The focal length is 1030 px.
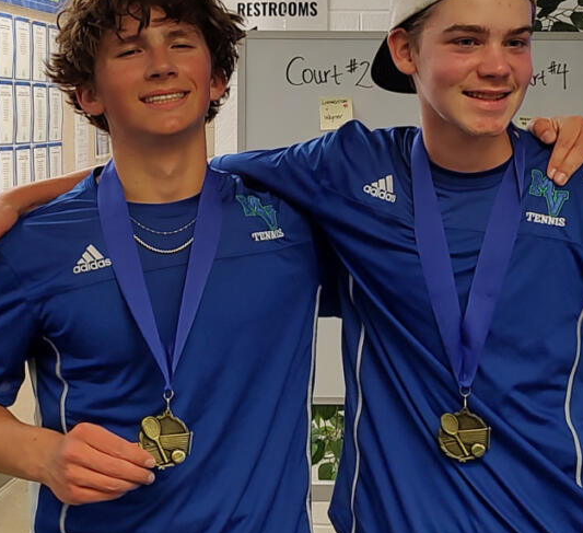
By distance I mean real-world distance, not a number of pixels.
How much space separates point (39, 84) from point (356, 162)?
12.2 ft

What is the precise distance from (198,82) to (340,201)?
10.5 inches

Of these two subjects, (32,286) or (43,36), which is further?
(43,36)

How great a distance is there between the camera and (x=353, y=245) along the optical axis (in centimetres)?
146

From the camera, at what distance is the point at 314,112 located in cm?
267

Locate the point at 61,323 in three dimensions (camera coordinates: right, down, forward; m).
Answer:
(-0.30, 0.07, 1.35)

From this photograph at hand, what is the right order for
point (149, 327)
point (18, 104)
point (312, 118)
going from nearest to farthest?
point (149, 327)
point (312, 118)
point (18, 104)

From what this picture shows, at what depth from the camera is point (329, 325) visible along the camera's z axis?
2.72m

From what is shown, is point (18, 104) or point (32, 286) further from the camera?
point (18, 104)

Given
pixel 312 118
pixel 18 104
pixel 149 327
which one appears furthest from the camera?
pixel 18 104

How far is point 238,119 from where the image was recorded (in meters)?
2.68

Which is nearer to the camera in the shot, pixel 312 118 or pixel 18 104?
pixel 312 118

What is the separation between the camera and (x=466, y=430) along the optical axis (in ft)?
4.34

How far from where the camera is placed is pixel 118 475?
1.19 meters

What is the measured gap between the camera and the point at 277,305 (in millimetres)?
1420

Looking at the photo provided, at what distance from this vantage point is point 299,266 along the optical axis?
57.7 inches

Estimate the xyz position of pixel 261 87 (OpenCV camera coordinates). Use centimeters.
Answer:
(-8, -47, 266)

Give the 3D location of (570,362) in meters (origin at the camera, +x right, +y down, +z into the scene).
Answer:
(0.37, 0.13, 1.37)

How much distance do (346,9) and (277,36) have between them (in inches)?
18.8

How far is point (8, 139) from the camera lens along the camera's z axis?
15.1ft

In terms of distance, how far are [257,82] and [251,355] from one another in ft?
4.63

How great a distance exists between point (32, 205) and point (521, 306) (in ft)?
2.31

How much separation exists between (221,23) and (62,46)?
238mm
